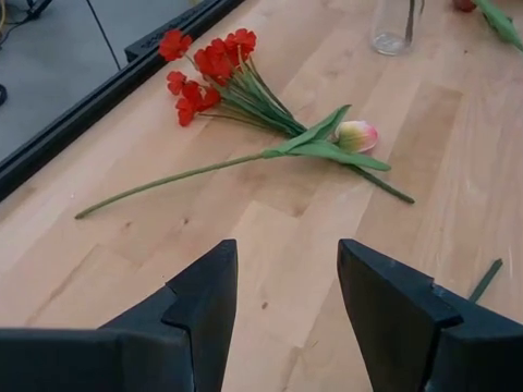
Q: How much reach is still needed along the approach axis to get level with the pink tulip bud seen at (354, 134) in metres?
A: Around 0.238 meters.
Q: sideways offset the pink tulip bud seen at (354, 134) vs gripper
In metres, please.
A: 0.083 meters to the right.
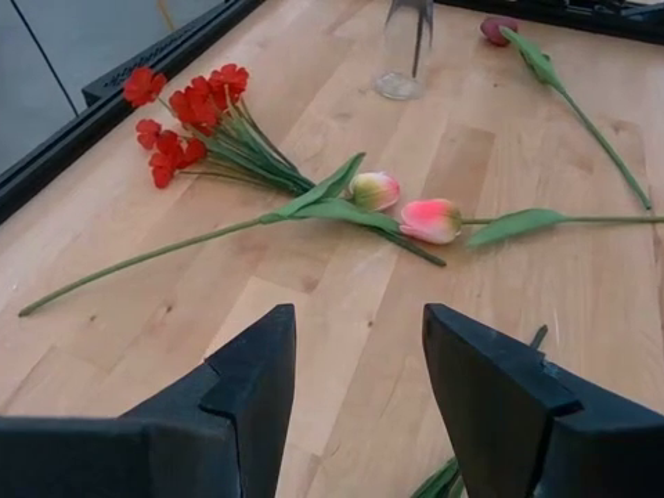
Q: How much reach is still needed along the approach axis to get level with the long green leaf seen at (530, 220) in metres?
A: Around 0.250 meters.
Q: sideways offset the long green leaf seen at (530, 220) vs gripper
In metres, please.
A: 0.160 meters to the right.
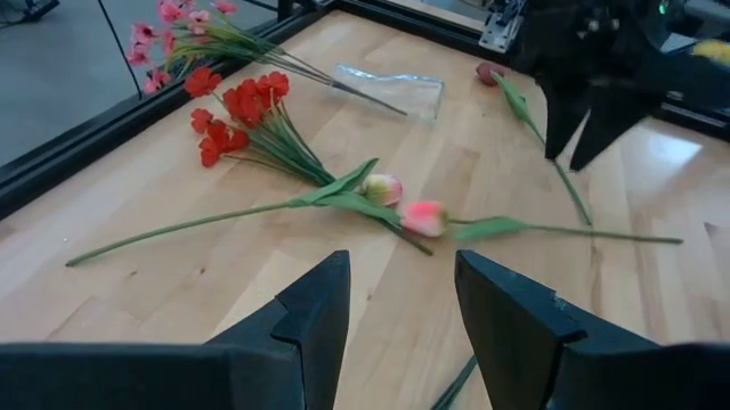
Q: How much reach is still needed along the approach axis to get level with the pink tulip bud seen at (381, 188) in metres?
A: Around 0.250 meters.
